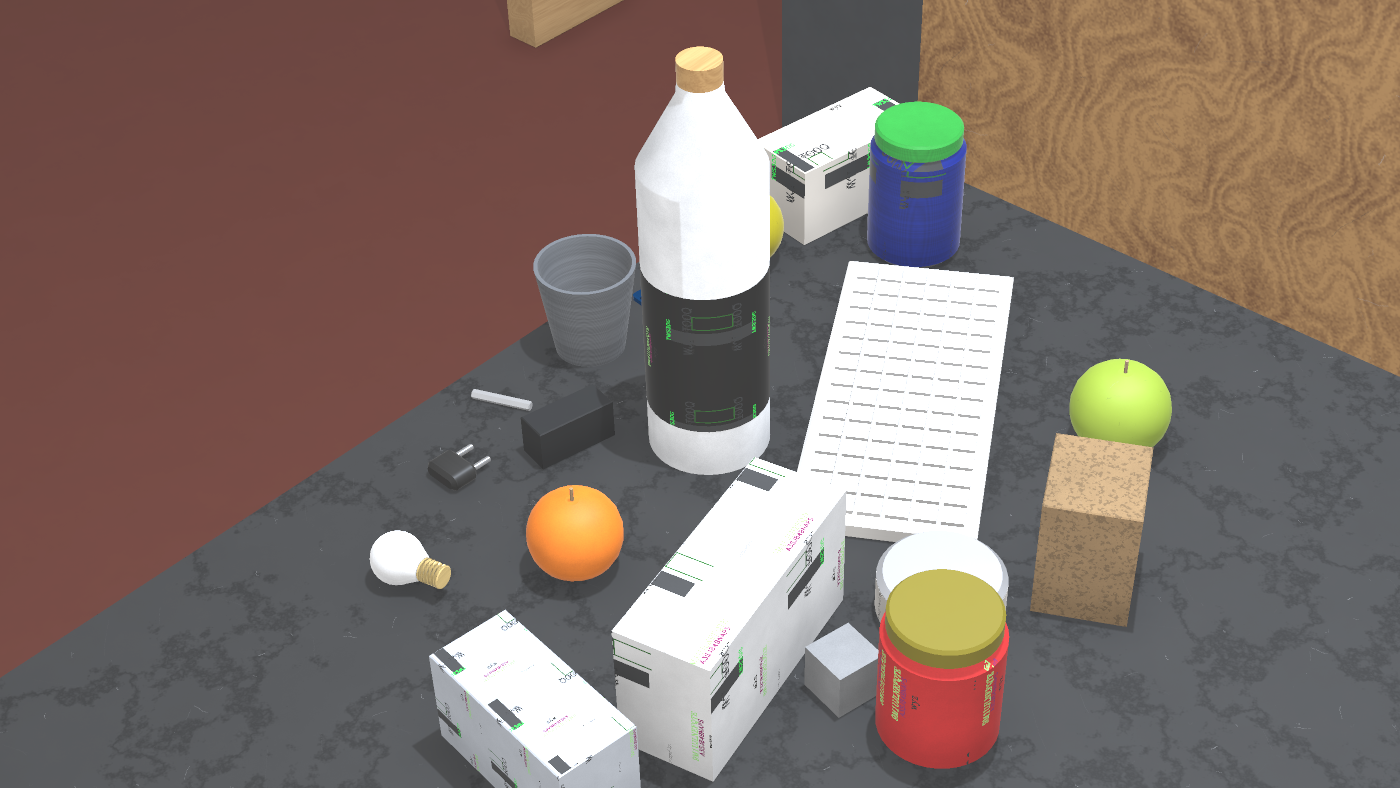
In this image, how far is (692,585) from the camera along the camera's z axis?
120.3cm

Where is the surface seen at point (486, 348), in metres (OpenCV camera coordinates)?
(-0.290, -0.062, 2.736)

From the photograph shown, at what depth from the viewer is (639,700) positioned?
3.948 ft

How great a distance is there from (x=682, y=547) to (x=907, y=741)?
0.584ft

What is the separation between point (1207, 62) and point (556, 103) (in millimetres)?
1727

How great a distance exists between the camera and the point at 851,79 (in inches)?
116.21

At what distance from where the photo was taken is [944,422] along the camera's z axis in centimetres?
143.8

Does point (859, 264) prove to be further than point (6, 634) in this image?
No

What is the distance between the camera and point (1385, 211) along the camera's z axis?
5.181 ft

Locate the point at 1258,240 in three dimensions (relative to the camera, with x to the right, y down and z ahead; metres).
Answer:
(0.465, -0.128, 1.679)

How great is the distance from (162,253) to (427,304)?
1.384 feet

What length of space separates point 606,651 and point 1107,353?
0.47 m

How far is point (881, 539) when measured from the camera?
4.488ft

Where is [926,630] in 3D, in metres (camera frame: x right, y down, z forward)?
(0.131, 0.137, 1.164)

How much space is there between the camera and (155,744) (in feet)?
4.09

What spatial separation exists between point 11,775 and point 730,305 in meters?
0.54

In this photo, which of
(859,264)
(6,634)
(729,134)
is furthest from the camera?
(6,634)

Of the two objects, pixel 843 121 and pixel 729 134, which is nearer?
pixel 729 134

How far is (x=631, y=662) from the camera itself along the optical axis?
1185 mm

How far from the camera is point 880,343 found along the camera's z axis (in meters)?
1.51

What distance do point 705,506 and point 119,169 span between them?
196.6 cm

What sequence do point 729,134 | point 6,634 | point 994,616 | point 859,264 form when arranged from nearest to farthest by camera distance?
point 994,616 < point 729,134 < point 859,264 < point 6,634

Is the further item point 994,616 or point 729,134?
point 729,134
